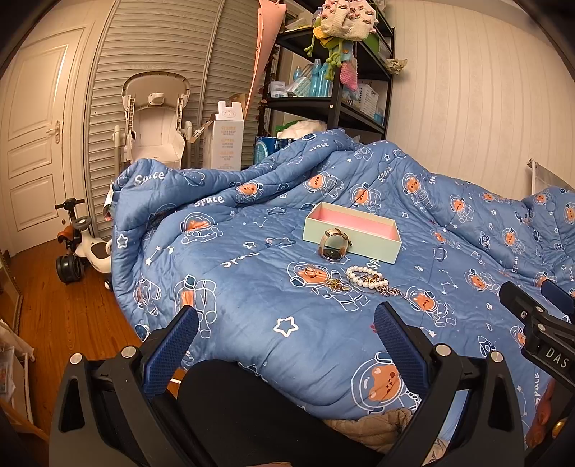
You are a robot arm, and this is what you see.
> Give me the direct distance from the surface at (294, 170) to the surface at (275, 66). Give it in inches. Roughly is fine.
Approx. 73 inches
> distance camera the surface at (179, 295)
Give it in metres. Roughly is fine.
Approx. 0.30 metres
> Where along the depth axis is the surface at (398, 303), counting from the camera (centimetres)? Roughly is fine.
Approx. 30 centimetres
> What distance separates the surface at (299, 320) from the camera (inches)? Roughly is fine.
Approx. 10 inches
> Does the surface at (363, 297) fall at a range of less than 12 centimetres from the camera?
No
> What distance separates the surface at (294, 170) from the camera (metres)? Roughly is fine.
Approx. 0.62 metres
